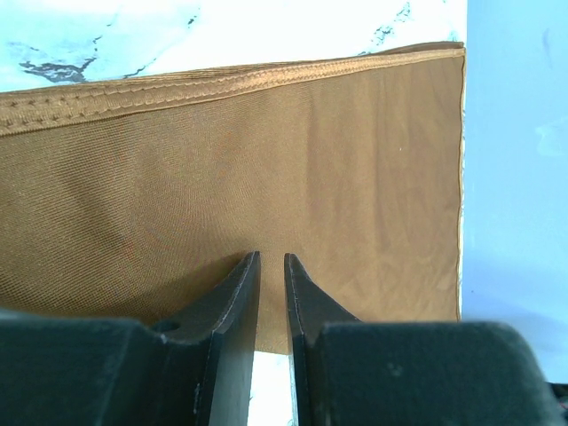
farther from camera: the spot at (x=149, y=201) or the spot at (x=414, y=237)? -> the spot at (x=414, y=237)
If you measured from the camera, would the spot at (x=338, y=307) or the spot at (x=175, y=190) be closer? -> the spot at (x=338, y=307)
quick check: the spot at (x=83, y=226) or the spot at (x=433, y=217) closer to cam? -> the spot at (x=83, y=226)
